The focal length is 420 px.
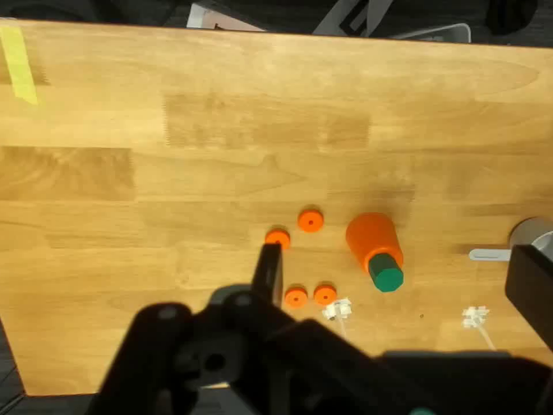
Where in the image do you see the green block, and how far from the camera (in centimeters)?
(387,275), 52.3 centimeters

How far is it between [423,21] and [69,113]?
1083 mm

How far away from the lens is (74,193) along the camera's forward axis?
60.2cm

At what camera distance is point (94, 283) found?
26.24 inches

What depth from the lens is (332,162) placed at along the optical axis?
1.940 feet

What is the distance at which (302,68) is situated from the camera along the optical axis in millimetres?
534

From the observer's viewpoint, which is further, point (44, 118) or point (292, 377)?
point (44, 118)

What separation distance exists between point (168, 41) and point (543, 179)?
1.855 feet

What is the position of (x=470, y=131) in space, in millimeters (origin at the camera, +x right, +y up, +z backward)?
(275, 108, -576)

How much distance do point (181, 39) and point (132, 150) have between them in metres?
0.158

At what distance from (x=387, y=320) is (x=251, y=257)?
0.270m

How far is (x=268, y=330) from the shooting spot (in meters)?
0.099

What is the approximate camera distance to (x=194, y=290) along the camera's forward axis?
679mm

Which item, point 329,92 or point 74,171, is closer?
point 329,92

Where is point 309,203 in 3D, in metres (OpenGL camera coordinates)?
(0.048, 0.006, -0.618)

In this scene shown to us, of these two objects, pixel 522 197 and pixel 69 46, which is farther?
pixel 522 197

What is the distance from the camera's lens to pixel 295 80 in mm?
541

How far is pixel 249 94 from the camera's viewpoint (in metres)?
0.548
